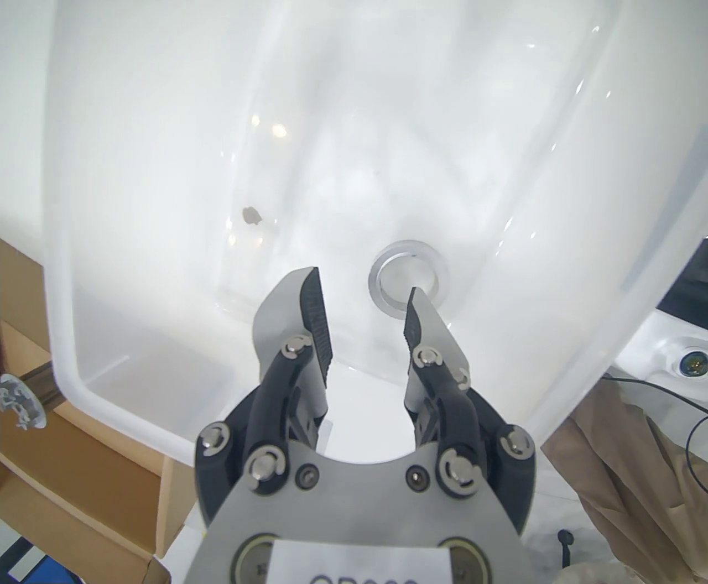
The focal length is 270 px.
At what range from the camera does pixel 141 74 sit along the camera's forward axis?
0.470ft

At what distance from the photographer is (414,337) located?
111 millimetres

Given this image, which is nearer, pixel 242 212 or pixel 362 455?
pixel 242 212

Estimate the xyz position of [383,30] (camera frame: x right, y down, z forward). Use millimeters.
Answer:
(18, -131, 124)

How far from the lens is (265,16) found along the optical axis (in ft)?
0.418

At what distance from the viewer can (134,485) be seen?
0.277 metres

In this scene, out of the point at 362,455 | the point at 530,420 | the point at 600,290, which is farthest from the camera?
the point at 362,455

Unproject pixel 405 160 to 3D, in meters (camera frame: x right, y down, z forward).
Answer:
(0.033, -0.074, 0.146)

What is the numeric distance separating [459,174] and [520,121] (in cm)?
3.9

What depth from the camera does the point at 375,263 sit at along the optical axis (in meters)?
0.167

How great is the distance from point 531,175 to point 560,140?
0.070 ft

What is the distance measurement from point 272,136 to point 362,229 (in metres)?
0.075

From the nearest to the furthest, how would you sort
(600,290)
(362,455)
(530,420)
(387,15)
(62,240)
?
1. (62,240)
2. (387,15)
3. (600,290)
4. (530,420)
5. (362,455)

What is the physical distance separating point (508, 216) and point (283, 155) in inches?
5.30

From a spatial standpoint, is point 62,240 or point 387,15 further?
point 387,15

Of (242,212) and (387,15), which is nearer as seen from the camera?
(387,15)

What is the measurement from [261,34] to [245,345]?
0.629ft

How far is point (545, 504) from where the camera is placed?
3.194ft

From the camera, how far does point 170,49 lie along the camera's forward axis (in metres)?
0.137

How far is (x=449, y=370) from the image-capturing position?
0.086m

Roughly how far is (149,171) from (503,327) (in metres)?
0.249

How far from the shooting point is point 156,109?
15.0cm

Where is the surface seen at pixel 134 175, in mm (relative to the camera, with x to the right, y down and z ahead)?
(-139, -78, 166)
